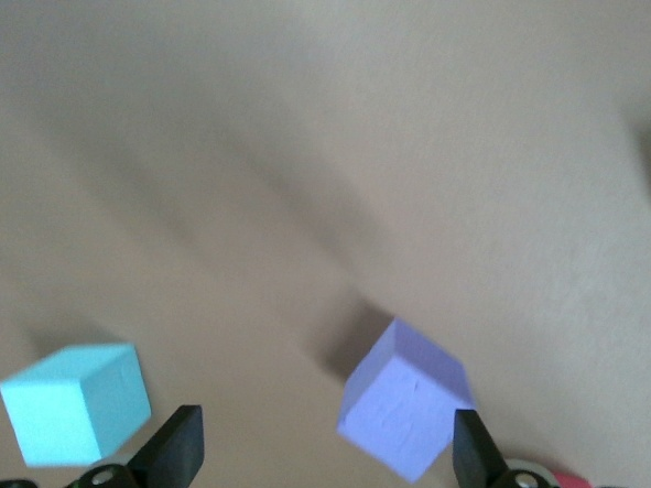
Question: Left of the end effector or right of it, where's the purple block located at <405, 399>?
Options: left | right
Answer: right

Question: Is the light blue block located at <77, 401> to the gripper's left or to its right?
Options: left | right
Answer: left

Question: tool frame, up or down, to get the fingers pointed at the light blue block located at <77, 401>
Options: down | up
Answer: down

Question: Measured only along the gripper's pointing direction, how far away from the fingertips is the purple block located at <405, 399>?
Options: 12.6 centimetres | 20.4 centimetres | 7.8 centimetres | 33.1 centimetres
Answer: 7.8 centimetres

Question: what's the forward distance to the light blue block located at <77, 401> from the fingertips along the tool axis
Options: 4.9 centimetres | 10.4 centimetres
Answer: 10.4 centimetres

